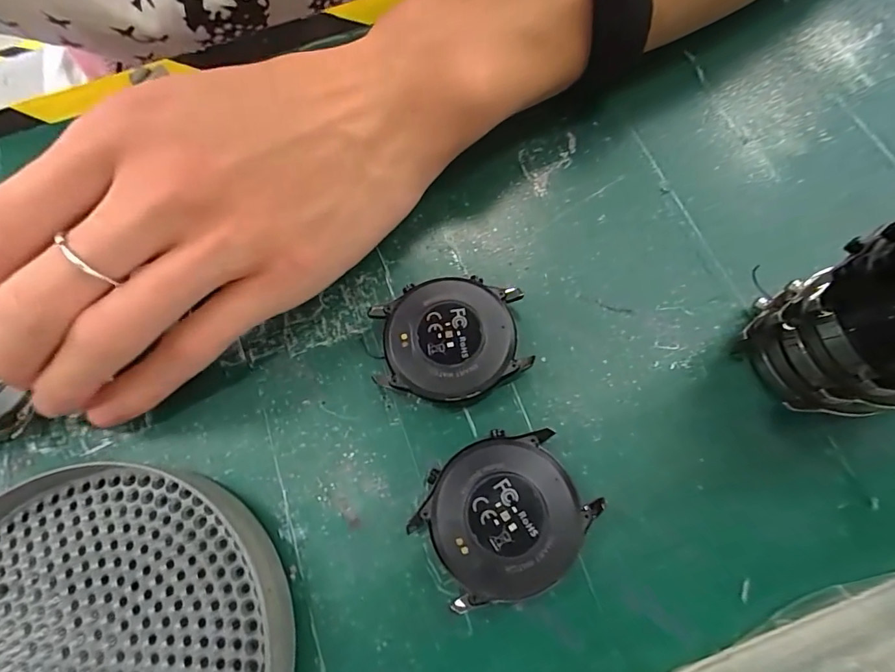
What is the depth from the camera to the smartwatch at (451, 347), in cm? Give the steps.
Edges: (384, 356), (535, 357)
Actual size across the line of sight ≈ 5.2 cm
Size in pixels = √((535 − 384)² + (357 − 356)²) = 151 px
Focal length ≈ 450 px
Distance = focal length × actual size / size in pixels = 450 × 5.2 / 151 = 15.5 cm
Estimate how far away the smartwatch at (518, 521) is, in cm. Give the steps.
Edges: (458, 582), (603, 497)
Actual size across the line of sight ≈ 5.1 cm
Size in pixels = √((603 − 458)² + (582 − 497)²) = 168 px
Distance = focal length × actual size / size in pixels = 450 × 5.1 / 168 = 13.7 cm
